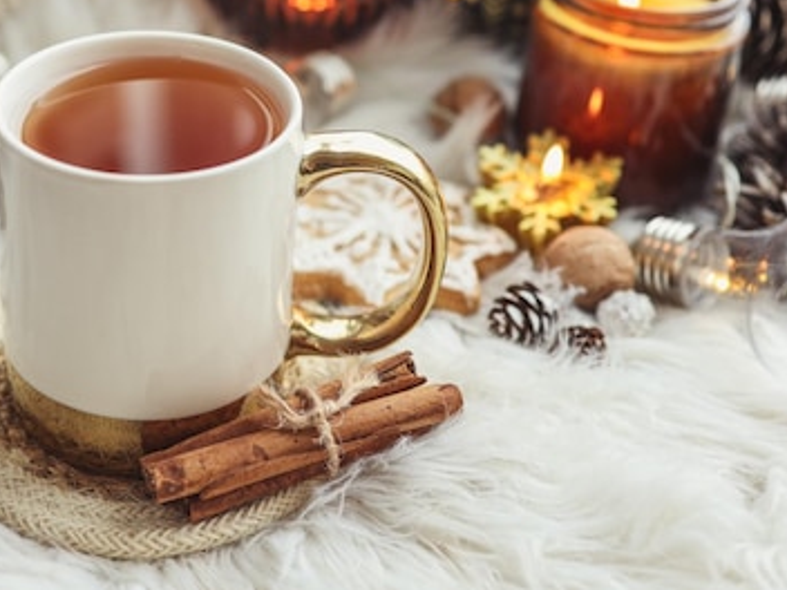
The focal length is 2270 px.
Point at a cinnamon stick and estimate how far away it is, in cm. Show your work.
Location: (294, 443)
Opposite edges: (146, 481), (461, 396)
Size in pixels = sqrt((461 - 146)^2 + (481 - 396)^2) = 326 px
Real size: about 8.6 cm
Depth = focal length * real size / size in pixels = 2270 * 8.6 / 326 = 59.9 cm
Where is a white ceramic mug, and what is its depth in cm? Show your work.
Location: (171, 260)
Opposite edges: (5, 340), (408, 148)
Size in pixels = sqrt((408 - 5)^2 + (340 - 148)^2) = 446 px
Real size: about 11.6 cm
Depth = focal length * real size / size in pixels = 2270 * 11.6 / 446 = 59.0 cm
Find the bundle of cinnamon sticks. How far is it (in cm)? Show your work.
Location: (296, 450)
Opposite edges: (148, 490), (457, 387)
Size in pixels = sqrt((457 - 148)^2 + (490 - 387)^2) = 326 px
Real size: about 8.6 cm
Depth = focal length * real size / size in pixels = 2270 * 8.6 / 326 = 59.9 cm
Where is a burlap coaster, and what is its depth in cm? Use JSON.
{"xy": [39, 477], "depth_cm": 60.7}
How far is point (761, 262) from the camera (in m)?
0.669
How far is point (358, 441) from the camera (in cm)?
61.4
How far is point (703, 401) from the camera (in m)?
0.647
